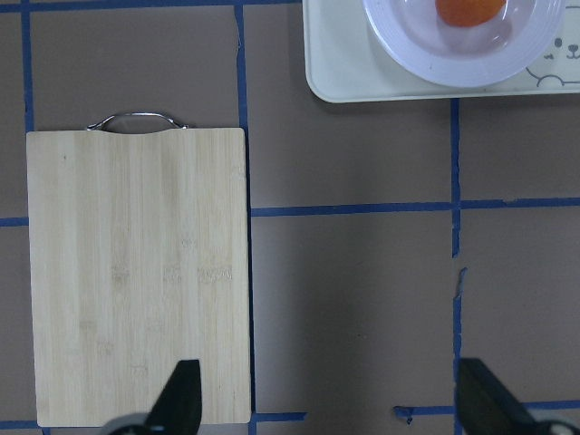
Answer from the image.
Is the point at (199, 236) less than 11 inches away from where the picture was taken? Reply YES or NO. NO
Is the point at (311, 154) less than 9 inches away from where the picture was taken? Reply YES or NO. NO
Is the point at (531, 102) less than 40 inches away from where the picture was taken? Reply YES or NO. YES
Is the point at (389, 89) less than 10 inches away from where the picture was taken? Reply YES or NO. NO
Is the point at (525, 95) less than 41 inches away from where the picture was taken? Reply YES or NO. YES
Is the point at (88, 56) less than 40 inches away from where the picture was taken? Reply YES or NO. YES
